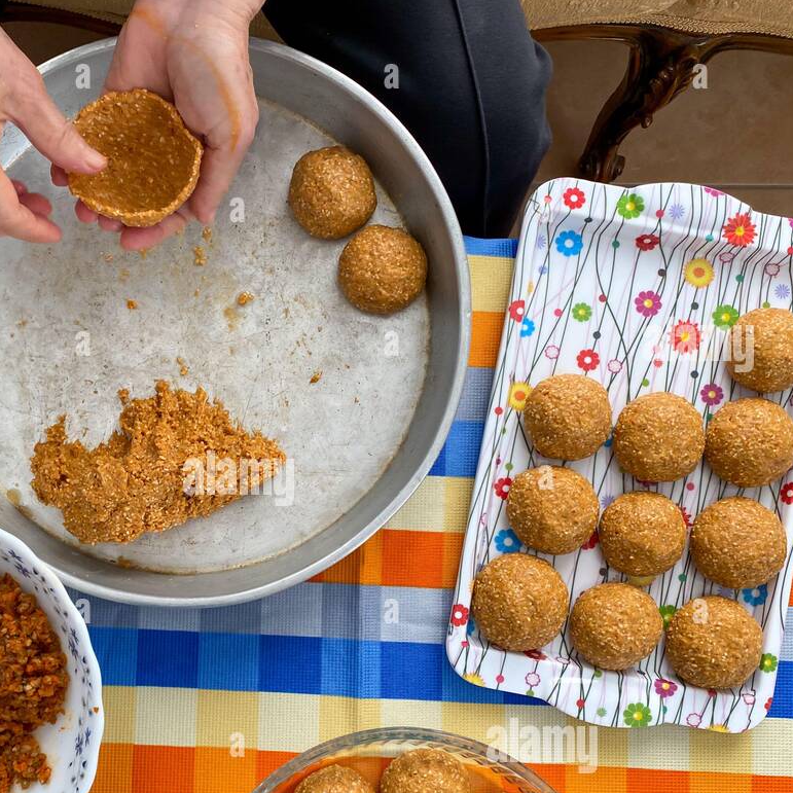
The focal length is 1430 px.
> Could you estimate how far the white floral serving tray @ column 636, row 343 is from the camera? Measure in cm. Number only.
87.7
